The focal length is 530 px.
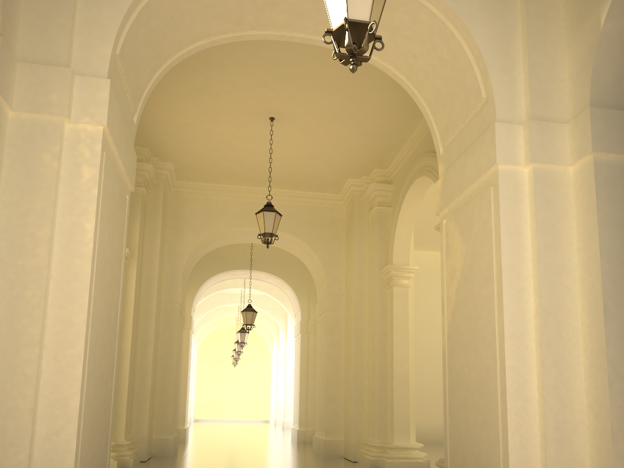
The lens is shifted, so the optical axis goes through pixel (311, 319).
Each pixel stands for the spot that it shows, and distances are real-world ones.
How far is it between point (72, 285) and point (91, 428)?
1.25m

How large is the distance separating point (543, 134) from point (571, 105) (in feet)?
1.49

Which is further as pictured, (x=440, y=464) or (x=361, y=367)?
(x=361, y=367)

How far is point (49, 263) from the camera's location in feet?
13.9

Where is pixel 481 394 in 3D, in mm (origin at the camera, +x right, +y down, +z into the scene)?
(1661, 738, 5224)

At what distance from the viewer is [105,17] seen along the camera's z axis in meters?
4.67

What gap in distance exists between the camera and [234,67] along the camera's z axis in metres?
8.59

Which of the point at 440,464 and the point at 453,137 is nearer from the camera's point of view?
the point at 453,137

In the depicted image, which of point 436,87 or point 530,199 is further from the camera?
point 436,87

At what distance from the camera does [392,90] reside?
9.12 metres

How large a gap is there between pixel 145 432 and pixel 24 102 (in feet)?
27.0

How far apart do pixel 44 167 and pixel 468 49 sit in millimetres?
4213

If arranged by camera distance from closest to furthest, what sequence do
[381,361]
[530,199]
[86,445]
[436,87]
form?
[86,445], [530,199], [436,87], [381,361]

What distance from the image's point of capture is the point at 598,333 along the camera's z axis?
4.65 meters

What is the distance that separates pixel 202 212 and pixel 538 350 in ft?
33.1

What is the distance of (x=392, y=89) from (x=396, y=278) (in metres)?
3.94

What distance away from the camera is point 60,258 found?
14.1 feet

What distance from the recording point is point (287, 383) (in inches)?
1043

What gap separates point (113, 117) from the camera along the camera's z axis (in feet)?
15.5

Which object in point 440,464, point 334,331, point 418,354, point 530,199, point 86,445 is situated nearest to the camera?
point 86,445

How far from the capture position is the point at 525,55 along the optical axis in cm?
527

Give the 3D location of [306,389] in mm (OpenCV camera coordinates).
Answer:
(-170, 2316, 17519)

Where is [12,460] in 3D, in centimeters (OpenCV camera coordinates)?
(-221, 105, 394)
